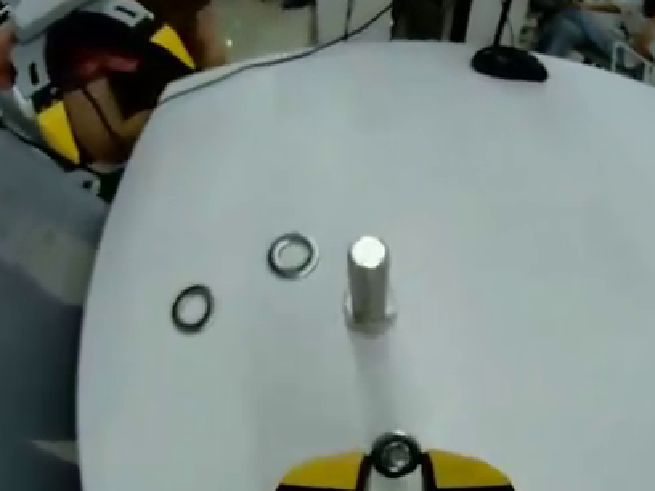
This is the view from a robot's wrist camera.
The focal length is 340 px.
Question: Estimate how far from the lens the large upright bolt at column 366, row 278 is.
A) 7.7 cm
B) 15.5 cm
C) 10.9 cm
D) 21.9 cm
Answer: B)

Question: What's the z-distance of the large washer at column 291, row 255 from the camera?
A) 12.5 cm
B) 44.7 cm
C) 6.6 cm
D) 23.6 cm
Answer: D)

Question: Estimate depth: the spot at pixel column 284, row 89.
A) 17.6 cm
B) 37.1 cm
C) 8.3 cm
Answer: B)

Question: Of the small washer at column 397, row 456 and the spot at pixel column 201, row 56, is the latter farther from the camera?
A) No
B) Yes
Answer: B)

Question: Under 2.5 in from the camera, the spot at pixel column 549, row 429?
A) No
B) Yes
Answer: A)

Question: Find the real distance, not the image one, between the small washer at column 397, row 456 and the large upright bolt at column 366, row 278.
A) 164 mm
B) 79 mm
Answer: B)

